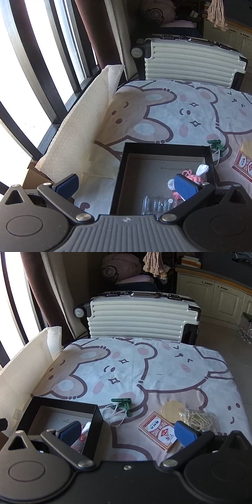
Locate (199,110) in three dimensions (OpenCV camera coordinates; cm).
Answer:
(25.2, -6.0, 45.7)

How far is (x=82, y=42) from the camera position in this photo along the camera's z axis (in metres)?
0.48

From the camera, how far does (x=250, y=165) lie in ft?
0.90

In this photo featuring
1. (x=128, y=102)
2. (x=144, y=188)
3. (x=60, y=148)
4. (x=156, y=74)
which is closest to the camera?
(x=60, y=148)

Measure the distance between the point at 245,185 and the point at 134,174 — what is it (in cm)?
29.9

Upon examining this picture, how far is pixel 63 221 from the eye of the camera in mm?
52

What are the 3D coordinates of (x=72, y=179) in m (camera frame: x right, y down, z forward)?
(-0.047, 0.046, 0.116)

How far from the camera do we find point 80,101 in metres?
0.34

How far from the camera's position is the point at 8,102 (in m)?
0.25

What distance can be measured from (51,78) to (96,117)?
0.17m

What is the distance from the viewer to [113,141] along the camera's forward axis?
1.357 ft

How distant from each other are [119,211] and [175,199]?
12.3cm

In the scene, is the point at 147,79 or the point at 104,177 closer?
the point at 104,177

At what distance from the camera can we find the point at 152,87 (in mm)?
566

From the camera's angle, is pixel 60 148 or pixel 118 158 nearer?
pixel 60 148

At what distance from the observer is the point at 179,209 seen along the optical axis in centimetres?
6.3

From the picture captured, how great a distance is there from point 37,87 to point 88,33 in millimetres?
261

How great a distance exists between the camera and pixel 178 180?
0.12 m

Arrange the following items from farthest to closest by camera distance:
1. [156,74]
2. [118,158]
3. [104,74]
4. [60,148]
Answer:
[156,74] → [104,74] → [118,158] → [60,148]

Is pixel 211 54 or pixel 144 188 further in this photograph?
pixel 211 54

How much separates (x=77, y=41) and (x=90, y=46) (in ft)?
0.20

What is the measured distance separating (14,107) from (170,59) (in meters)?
0.55

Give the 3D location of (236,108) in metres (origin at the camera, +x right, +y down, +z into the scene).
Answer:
(0.432, -0.086, 0.451)
